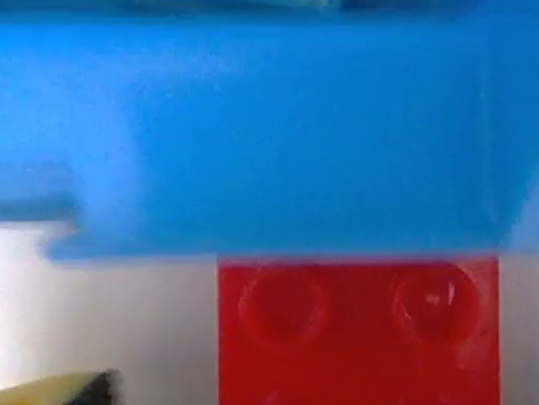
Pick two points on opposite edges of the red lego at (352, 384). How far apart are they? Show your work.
True size ≈ 3.2 cm
Edges: (218, 386), (498, 383)
Apparent size = sqrt((498 - 218)^2 + (386 - 383)^2) = 280 px
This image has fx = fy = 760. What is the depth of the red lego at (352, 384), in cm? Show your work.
Depth = focal length * true size / apparent size = 760 * 3.2 / 280 = 8.7 cm
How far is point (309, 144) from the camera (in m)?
0.05
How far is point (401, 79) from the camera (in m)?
0.05
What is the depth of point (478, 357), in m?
0.08
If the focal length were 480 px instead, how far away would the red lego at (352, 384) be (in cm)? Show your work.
Depth = focal length * true size / apparent size = 480 * 3.2 / 280 = 5.5 cm
